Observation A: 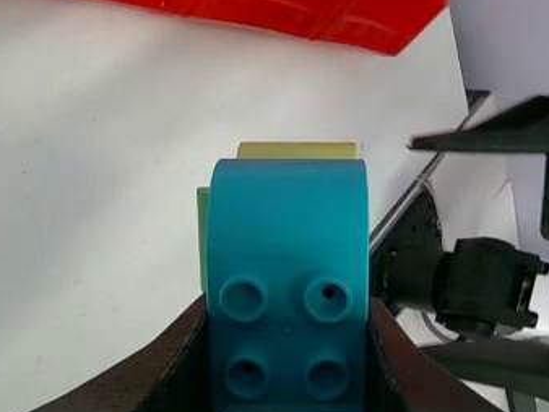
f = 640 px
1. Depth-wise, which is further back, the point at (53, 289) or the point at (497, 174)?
the point at (497, 174)
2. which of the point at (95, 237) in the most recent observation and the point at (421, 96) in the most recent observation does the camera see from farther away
the point at (421, 96) in the most recent observation
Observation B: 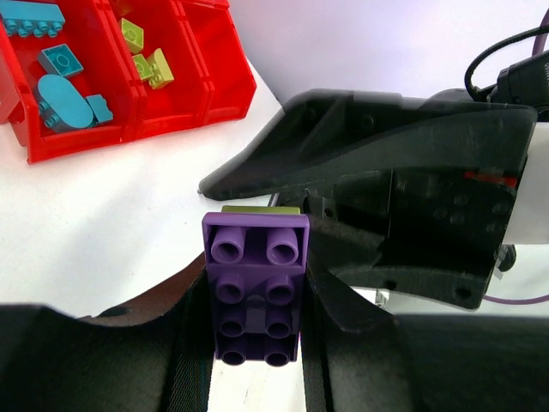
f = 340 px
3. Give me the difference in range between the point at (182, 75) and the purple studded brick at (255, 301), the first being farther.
383 millimetres
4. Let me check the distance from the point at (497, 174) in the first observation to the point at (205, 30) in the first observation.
514 millimetres
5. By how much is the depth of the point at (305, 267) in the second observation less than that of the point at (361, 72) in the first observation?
464 millimetres
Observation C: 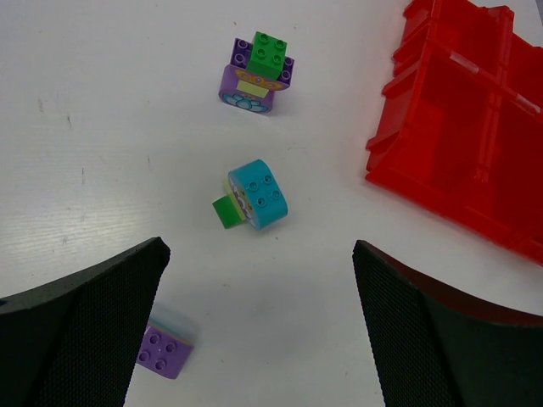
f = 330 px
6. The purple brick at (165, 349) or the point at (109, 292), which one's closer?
the point at (109, 292)
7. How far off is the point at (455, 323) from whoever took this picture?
71 millimetres
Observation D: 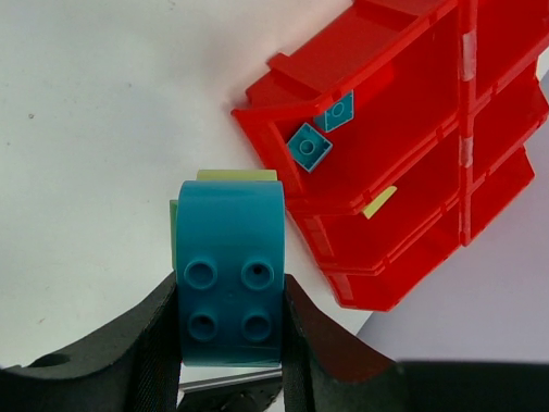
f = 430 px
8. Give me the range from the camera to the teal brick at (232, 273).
120 millimetres
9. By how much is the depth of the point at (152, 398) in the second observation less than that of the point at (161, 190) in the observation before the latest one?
287 millimetres
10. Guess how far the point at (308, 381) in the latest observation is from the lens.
78 millimetres
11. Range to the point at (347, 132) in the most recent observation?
412 millimetres
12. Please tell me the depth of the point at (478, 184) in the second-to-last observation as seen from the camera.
397 millimetres
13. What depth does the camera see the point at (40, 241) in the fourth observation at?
301 millimetres
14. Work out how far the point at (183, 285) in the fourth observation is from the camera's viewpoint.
119 millimetres
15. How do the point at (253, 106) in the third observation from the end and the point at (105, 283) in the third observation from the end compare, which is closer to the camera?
the point at (105, 283) in the third observation from the end
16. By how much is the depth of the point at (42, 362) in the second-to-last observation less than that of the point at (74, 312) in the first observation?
307 millimetres
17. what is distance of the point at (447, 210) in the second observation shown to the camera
150 millimetres
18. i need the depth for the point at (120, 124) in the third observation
347 millimetres
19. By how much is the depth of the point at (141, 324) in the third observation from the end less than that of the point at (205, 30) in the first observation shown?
370 millimetres
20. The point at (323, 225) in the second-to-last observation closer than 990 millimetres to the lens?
yes
